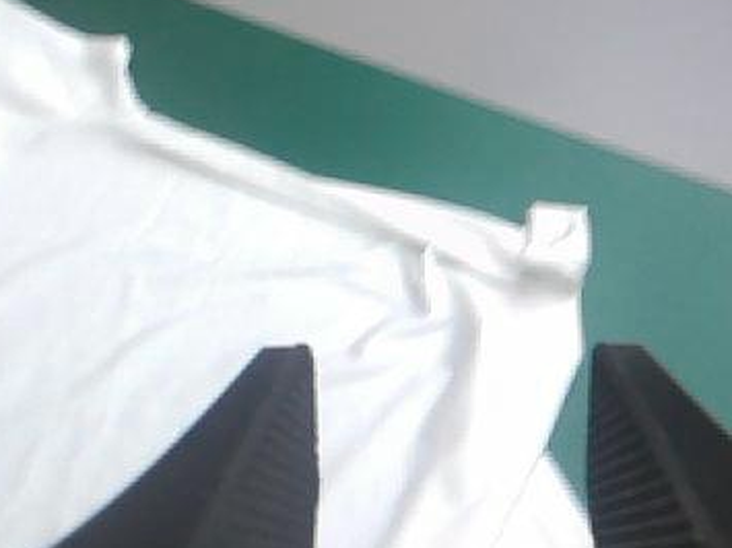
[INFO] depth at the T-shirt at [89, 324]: 25.5 inches
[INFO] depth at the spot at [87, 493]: 23.0 inches
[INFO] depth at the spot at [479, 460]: 24.2 inches
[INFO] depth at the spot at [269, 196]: 28.6 inches
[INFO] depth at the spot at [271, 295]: 26.3 inches
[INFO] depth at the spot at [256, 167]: 29.1 inches
